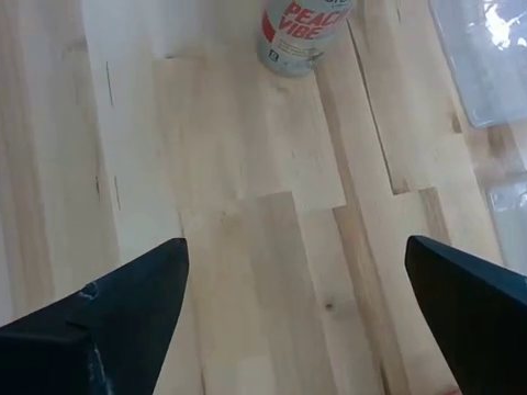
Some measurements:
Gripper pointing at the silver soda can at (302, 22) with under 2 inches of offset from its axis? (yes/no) no
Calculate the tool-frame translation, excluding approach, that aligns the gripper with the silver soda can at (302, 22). right 1.0 centimeters, up 8.1 centimeters
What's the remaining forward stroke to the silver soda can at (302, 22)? 17.8 centimeters
